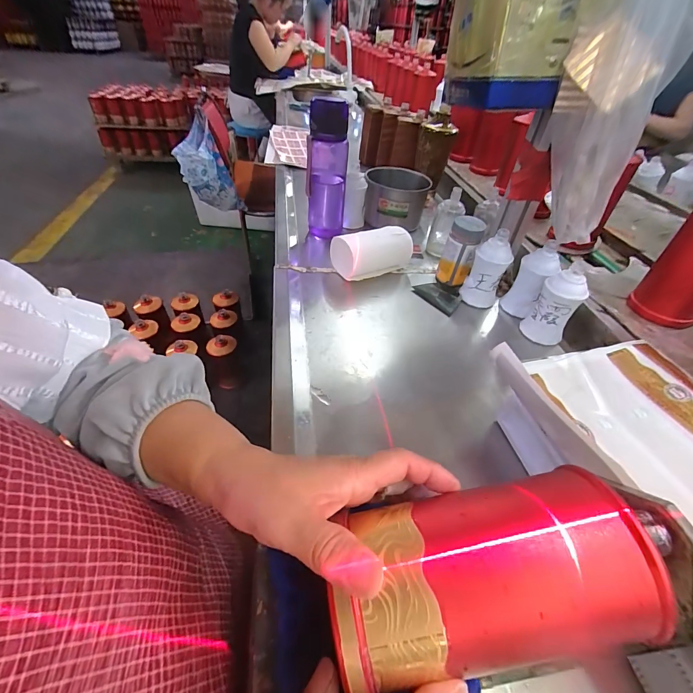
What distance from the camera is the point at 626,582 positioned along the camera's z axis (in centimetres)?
17.2

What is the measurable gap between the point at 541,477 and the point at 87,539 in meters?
0.26

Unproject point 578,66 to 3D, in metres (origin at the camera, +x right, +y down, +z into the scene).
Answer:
(0.254, -0.306, 0.376)

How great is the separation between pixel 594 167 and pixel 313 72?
2.21m

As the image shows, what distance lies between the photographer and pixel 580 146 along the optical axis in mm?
397

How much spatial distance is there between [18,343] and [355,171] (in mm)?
615

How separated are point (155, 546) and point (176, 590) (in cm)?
3.6

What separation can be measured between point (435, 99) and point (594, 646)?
73.20 inches

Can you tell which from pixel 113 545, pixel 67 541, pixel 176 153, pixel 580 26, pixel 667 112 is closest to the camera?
pixel 67 541

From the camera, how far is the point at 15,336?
19.4 centimetres

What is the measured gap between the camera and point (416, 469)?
22.1cm

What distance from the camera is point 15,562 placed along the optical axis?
137 mm

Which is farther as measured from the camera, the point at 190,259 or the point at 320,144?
the point at 190,259

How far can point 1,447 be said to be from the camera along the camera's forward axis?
0.16 m

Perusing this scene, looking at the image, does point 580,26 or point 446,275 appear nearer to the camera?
point 580,26

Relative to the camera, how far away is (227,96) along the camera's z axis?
209.1 cm

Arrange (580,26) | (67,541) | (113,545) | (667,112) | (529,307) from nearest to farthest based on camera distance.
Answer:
(67,541), (113,545), (580,26), (529,307), (667,112)

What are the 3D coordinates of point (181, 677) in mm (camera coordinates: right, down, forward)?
(-95, 191, 198)

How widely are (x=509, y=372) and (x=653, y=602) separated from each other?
0.18 metres

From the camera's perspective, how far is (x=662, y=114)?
4.838ft

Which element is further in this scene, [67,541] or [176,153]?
[176,153]

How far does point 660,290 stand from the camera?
20.50 inches

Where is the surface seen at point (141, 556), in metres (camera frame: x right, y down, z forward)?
(-0.118, 0.122, 0.199)
